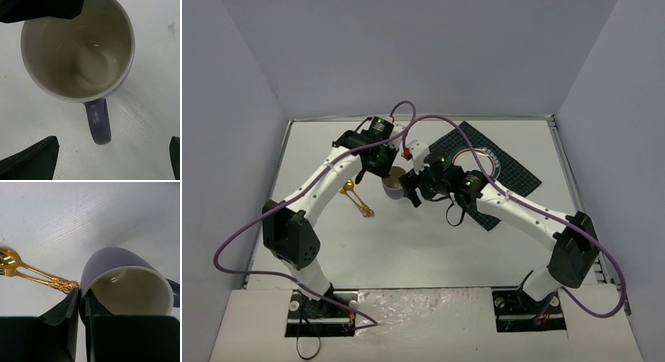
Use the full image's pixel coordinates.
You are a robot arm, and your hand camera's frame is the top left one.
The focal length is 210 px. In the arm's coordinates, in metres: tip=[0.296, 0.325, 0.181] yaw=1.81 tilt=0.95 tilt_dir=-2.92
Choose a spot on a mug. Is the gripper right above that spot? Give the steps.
Mug: pixel (76, 47)
Where the gripper would land: (112, 139)
Offset right in the picture: about -0.032 m
Offset up in the picture: about 0.084 m
Picture right, in the arm's axes = (cos(yaw), sin(yaw)) = (cos(1.81), sin(1.81)) = (-0.237, 0.972)
Picture up, in the arm's axes = (-sin(yaw), cos(yaw)) = (-0.972, -0.237)
Move = offset right * picture right + offset up * picture up = -0.032 * (-0.237, 0.972) + 0.084 * (-0.972, -0.237) = (-0.074, -0.051) m
Goal = tip + move = (0.296, 0.325) + (-0.074, -0.051) = (0.222, 0.274) m
Distance to move = sqrt((-0.074)^2 + (-0.051)^2) = 0.090 m
Lined up (within 0.02 m)? 0.090 >= 0.02, so no
